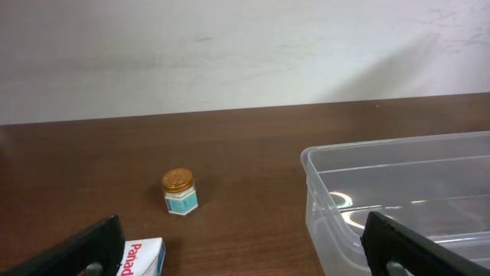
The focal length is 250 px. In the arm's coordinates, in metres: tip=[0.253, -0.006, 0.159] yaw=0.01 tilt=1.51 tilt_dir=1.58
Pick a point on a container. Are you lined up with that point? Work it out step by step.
Container: at (178, 180)
Where the gripper would land if lowered straight down: below the image
Error right in the image ≈ -0.086 m
Error up in the image ≈ 0.176 m
Image right, in the arm's axes = (cos(yaw), sin(yaw)) = (cos(0.01), sin(0.01)) = (1.000, 0.010)
Image up, in the arm's axes = (-sin(yaw), cos(yaw)) = (-0.010, 1.000)
Move = error right × image right + error up × image up = -0.086 × (1.000, 0.010) + 0.176 × (-0.010, 1.000) = (-0.088, 0.175) m
New position = tip + move = (0.253, -0.006) + (-0.088, 0.175) = (0.165, 0.169) m
Distance to move = √((-0.088)² + 0.175²) = 0.196 m
Lined up (within 0.02 m)? 0.196 ≥ 0.02, so no
